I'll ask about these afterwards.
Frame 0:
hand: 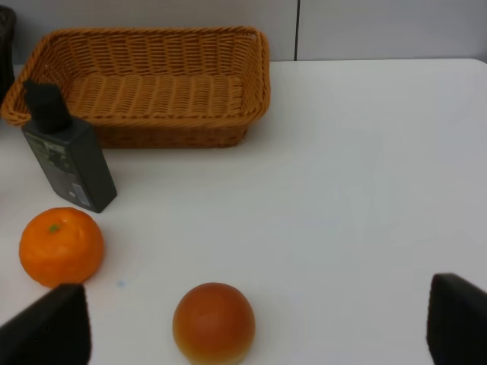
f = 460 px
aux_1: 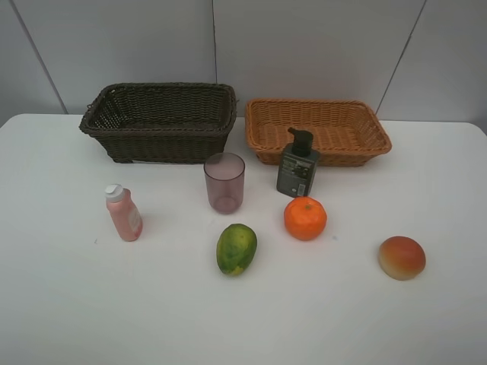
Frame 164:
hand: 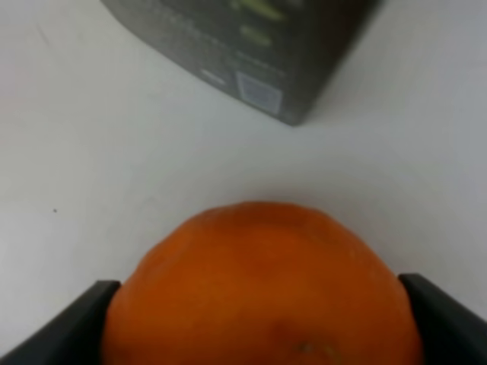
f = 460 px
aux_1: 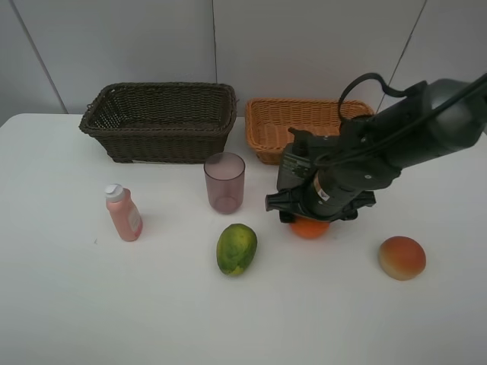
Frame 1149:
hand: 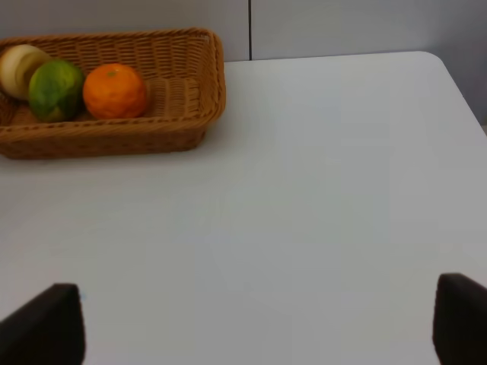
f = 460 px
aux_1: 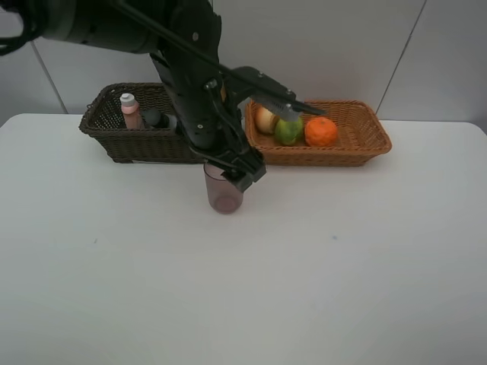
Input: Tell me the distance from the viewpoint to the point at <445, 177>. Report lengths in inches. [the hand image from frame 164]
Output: 5.9
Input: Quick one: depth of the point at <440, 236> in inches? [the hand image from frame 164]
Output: 5.9
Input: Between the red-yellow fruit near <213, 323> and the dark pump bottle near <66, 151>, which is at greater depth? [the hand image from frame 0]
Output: dark pump bottle
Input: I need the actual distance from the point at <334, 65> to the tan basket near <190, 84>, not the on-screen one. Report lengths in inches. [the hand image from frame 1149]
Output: 8.2
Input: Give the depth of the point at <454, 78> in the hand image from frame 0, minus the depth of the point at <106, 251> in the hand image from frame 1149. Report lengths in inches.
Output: 6.8
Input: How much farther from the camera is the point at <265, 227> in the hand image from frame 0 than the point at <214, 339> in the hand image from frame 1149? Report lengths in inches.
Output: 3.1
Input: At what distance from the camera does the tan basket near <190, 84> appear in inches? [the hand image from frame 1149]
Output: 24.4
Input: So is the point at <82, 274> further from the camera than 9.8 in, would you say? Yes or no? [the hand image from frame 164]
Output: no
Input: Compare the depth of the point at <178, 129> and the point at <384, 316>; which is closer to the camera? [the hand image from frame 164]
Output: point at <384, 316>
